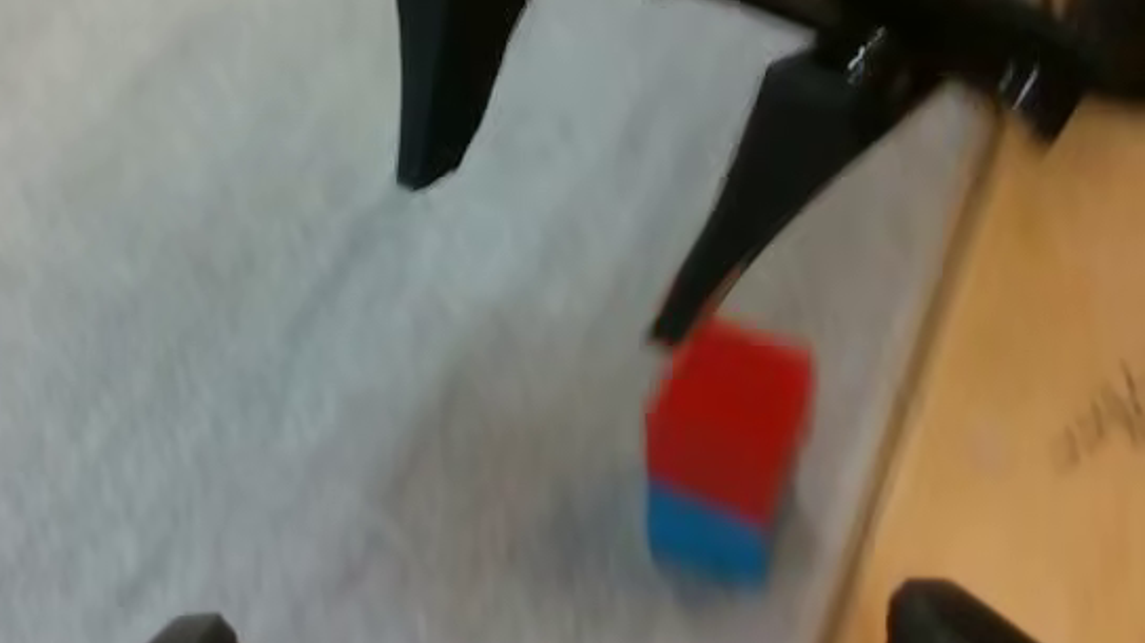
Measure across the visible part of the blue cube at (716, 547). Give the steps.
Actual size ≈ 3.8 cm
Edges: (649, 519), (765, 568)
Size in the image = sqrt((765 - 649)^2 + (568 - 519)^2) = 126 px
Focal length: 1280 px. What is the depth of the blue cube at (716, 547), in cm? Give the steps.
Depth = focal length * actual size / size in the image = 1280 * 3.8 / 126 = 38.6 cm
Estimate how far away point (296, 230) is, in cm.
52.2
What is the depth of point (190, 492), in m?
0.450
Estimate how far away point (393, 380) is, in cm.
47.3
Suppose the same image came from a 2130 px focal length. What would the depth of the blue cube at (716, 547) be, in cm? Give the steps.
Depth = focal length * actual size / size in the image = 2130 * 3.8 / 126 = 64.2 cm
